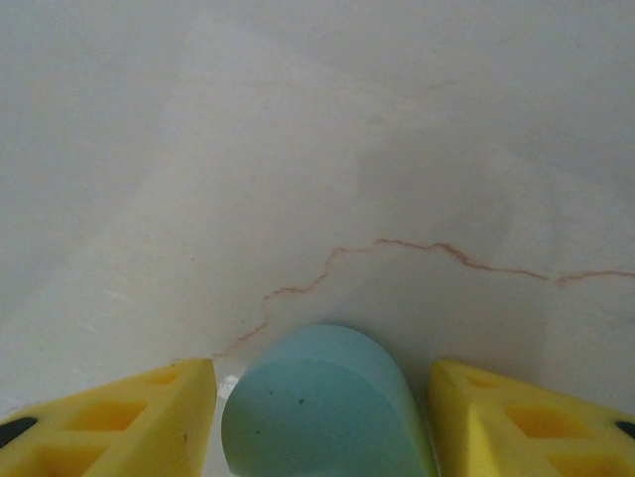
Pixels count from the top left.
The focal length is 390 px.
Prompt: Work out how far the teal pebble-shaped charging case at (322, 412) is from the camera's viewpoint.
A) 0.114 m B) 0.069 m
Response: B)

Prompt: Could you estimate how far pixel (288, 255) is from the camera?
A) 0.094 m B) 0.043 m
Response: A)

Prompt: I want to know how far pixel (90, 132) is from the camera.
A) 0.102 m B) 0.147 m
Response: A)

